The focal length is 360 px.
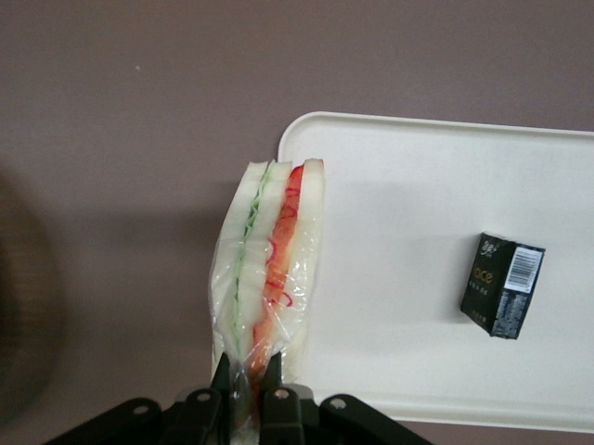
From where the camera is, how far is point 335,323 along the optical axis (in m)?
0.327

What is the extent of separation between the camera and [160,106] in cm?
30.4

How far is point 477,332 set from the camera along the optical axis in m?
0.328

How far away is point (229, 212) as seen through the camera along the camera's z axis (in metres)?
0.175

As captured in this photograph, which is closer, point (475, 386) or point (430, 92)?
point (430, 92)

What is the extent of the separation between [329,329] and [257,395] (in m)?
0.203

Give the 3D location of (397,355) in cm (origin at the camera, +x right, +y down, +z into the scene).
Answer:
(9.0, 11.8, 33.0)

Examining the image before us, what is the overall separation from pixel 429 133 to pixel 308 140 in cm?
10.3

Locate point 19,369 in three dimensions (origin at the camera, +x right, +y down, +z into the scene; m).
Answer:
(-0.260, 0.132, 0.332)

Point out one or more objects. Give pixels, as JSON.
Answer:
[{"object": "clear-wrapped sandwich", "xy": [270, 260]}]

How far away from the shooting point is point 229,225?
0.170 meters

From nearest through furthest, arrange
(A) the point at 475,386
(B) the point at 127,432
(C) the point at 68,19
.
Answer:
(B) the point at 127,432 → (C) the point at 68,19 → (A) the point at 475,386

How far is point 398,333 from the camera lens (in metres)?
0.328

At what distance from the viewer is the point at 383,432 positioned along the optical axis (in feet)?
0.311

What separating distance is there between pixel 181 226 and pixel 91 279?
0.096 m

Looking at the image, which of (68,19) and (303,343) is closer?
(303,343)

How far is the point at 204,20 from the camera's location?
29.6 cm

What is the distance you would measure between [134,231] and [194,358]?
12.8 cm
